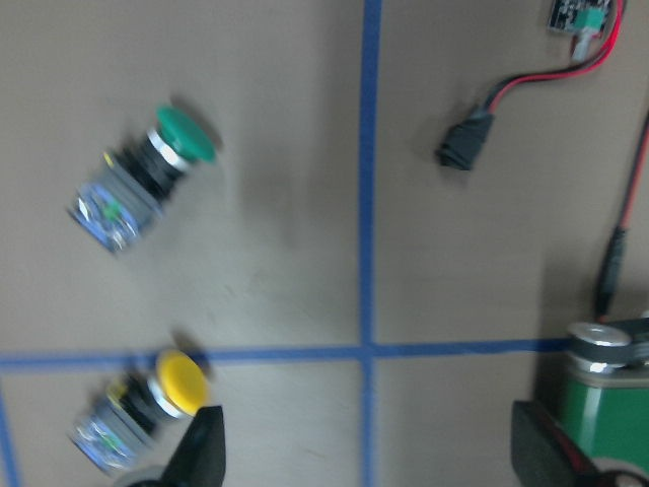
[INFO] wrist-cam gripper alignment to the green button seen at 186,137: left 9 centimetres / up 10 centimetres
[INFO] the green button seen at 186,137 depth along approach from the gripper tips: 10 centimetres
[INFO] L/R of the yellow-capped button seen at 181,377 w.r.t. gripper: left
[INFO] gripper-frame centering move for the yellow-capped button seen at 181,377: left 10 centimetres / down 4 centimetres
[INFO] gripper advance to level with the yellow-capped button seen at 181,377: 12 centimetres
